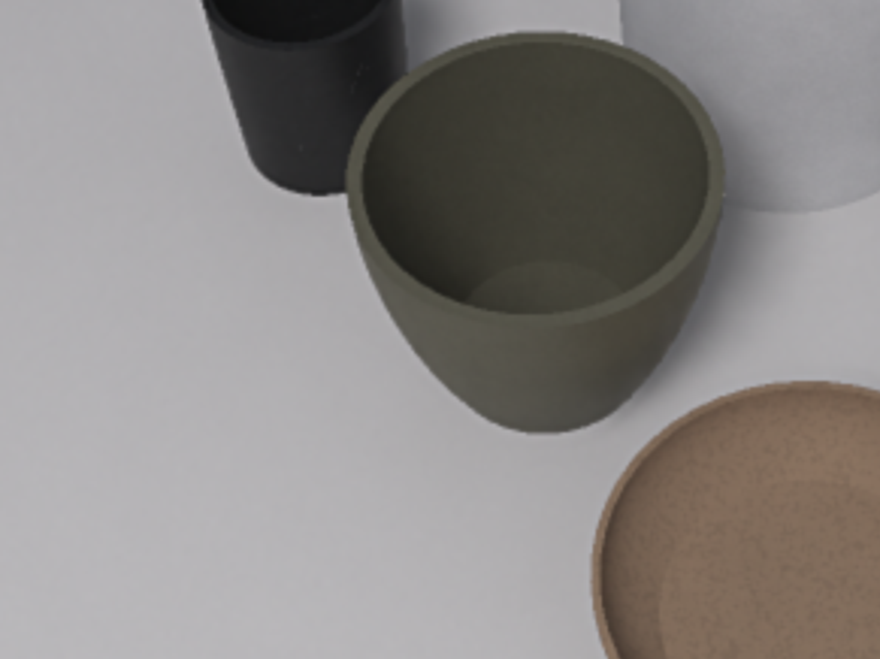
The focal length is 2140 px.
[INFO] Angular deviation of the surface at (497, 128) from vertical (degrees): 11
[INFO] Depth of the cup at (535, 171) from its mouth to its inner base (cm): 5.5
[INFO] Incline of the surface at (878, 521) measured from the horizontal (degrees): 0
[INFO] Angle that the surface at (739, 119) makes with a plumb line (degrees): 2
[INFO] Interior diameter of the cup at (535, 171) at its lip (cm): 6.5
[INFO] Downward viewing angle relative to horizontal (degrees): 55
